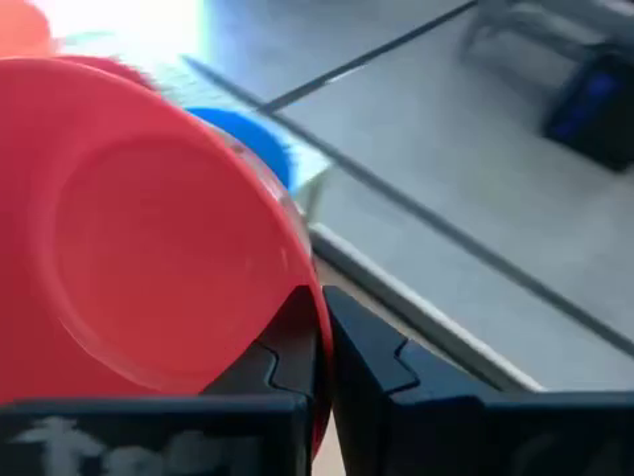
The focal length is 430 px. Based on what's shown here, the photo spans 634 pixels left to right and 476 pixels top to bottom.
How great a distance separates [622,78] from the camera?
84.21 inches

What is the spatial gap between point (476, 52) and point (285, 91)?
154.2cm

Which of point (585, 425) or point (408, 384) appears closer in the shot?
point (585, 425)

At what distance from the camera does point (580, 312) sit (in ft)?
5.666

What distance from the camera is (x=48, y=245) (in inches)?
5.11

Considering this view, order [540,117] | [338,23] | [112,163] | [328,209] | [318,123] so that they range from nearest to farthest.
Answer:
[112,163]
[328,209]
[318,123]
[540,117]
[338,23]

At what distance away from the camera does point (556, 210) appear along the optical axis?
210.1 cm

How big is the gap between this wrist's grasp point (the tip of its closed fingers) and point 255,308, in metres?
0.033

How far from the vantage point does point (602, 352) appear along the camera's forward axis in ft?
5.320

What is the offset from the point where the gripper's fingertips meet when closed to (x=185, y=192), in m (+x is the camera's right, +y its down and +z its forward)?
(-0.042, -0.031, 0.016)

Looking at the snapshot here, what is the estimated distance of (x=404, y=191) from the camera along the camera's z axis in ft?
6.454

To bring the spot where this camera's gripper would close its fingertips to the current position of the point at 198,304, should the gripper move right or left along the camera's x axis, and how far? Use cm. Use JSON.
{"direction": "left", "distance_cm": 4.1}

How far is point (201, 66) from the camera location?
90.98 inches

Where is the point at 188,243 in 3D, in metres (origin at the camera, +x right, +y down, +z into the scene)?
(-0.041, 0.002, 0.134)

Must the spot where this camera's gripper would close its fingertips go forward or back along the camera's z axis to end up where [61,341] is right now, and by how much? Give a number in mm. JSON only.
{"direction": "forward", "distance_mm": 23}

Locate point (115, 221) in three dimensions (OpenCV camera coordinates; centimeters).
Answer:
(-6.4, -0.5, 13.1)

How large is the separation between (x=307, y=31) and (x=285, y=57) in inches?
15.69

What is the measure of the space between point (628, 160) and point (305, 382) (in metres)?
2.811

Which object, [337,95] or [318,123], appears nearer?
[318,123]

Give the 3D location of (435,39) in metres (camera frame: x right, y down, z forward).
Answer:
(0.825, -1.397, 3.064)

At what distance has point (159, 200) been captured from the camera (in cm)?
12.8

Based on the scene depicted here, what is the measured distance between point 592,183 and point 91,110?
8.688 feet

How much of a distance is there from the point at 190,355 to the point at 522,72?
3354mm

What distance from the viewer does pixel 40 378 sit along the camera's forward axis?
5.08 inches

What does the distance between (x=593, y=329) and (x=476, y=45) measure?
2.212m

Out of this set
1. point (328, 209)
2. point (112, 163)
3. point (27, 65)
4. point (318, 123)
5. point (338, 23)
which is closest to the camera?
point (27, 65)

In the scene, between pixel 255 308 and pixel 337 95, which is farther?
pixel 337 95
